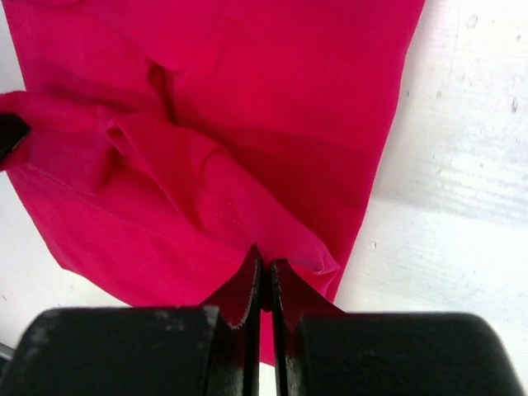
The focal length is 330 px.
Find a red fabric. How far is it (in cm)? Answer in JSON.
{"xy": [204, 128], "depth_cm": 17.1}
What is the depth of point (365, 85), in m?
0.141
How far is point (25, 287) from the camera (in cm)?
35.0
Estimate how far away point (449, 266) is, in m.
0.181
